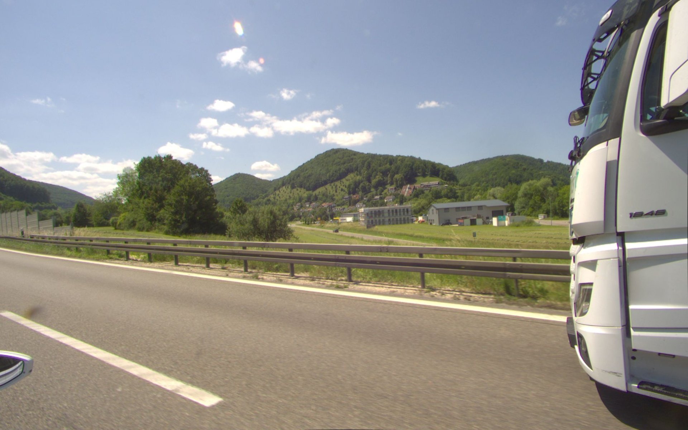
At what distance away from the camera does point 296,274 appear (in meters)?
10.7

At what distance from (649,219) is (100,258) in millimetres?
18784

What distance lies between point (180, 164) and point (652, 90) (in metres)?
86.0

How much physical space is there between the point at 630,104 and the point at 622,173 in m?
0.54

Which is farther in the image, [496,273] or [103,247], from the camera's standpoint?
[103,247]

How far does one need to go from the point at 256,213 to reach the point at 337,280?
4933cm

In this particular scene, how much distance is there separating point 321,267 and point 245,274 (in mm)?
2340

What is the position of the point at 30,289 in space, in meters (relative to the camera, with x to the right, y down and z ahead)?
(-7.68, 1.59, 8.61)

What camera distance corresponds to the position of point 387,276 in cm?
929

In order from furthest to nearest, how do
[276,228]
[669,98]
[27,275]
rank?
[276,228]
[27,275]
[669,98]

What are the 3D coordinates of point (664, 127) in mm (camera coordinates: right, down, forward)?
(2282, -646, 2509)

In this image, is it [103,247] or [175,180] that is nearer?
[103,247]

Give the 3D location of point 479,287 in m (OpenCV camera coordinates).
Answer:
(3.01, 1.42, 7.82)

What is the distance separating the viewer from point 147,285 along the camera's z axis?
9.03m

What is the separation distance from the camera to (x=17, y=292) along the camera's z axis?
322 inches

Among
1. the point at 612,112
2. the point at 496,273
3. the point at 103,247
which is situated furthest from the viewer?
the point at 103,247

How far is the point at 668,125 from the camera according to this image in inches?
98.9

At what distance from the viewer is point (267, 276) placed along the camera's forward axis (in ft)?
33.9

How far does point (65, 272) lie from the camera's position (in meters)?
11.5

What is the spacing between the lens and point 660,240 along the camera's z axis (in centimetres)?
255

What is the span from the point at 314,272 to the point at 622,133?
8794mm

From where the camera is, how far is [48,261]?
596 inches

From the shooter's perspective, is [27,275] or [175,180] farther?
[175,180]
